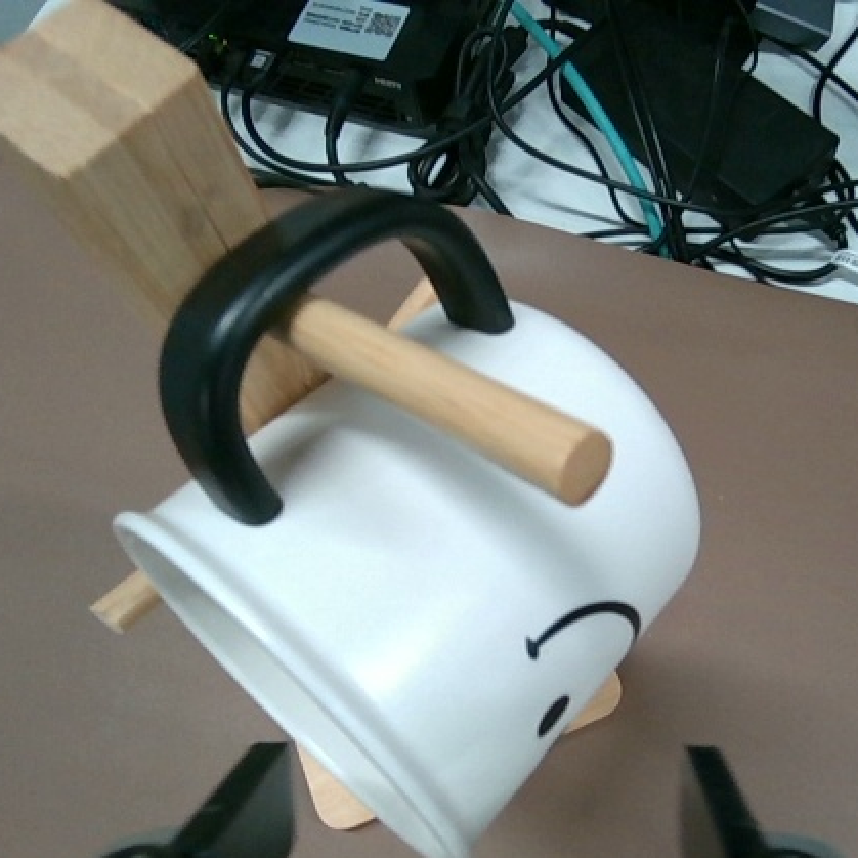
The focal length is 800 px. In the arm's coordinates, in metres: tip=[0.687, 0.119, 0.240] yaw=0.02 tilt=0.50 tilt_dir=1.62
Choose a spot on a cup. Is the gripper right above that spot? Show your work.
Cup: pixel (420, 613)
Where the gripper would land: (485, 800)
Gap right in the picture ~ -0.005 m
Gap up in the picture ~ 0.025 m
Picture right, in the arm's axes = (cos(yaw), sin(yaw)) = (cos(0.02), sin(0.02)) = (1.000, 0.020)
Picture up, in the arm's axes = (-sin(yaw), cos(yaw)) = (-0.020, 1.000)
Move = gap right * picture right + gap up * picture up = -0.005 * (1.000, 0.020) + 0.025 * (-0.020, 1.000) = (-0.005, 0.025) m
Target = tip + move = (0.687, 0.119) + (-0.005, 0.025) = (0.682, 0.144) m
Distance to move = sqrt((-0.005)**2 + 0.025**2) = 0.025 m
Lined up (within 0.02 m)? 0.025 >= 0.02, so no
